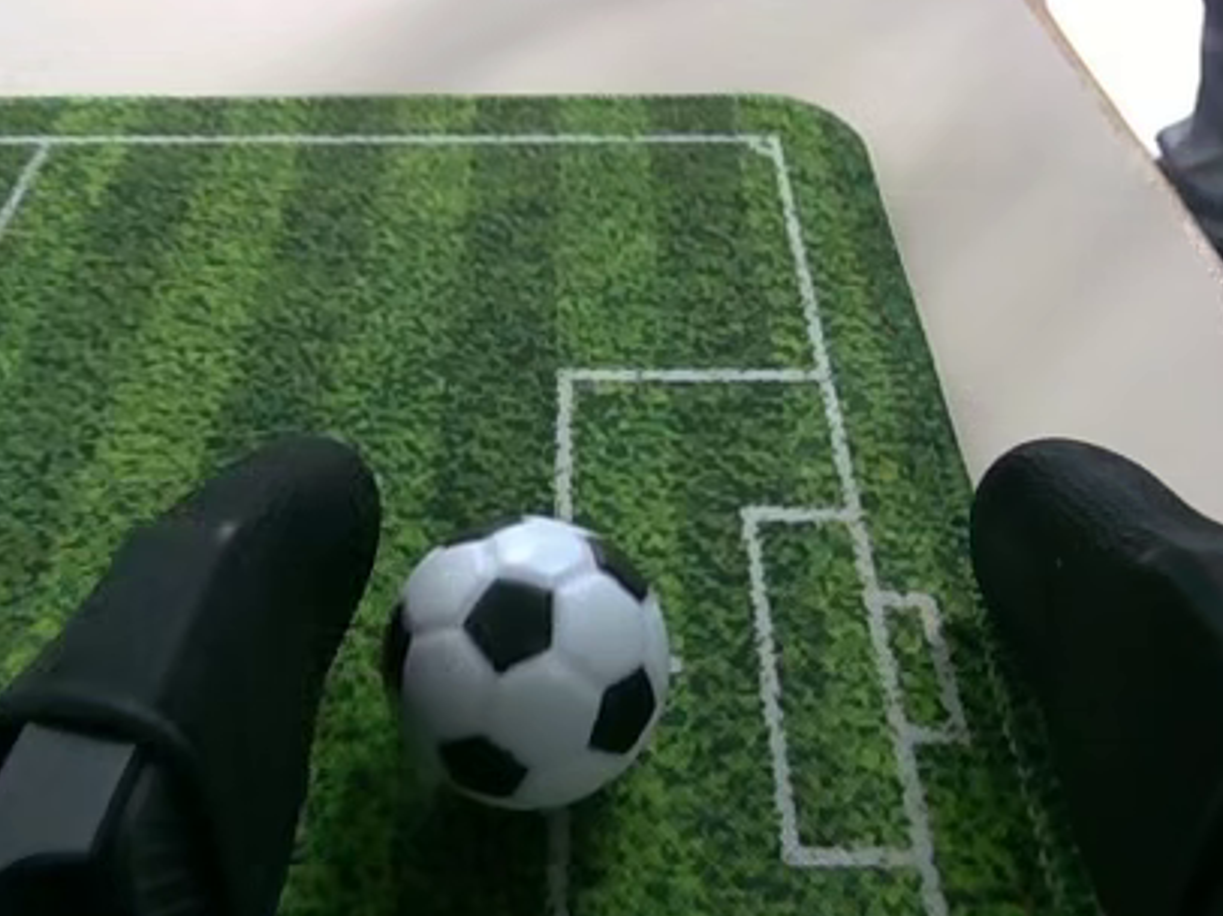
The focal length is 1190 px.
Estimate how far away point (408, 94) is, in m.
0.19
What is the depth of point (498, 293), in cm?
15.6
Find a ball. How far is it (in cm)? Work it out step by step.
Position in the image: (525, 643)
Edges: (483, 530), (577, 800)
Size in the image = √((577 − 483)² + (800 − 530)²) = 286 px
True size ≈ 2.3 cm
Depth = focal length × true size / size in the image = 1190 × 2.3 / 286 = 9.6 cm
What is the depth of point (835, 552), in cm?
12.5
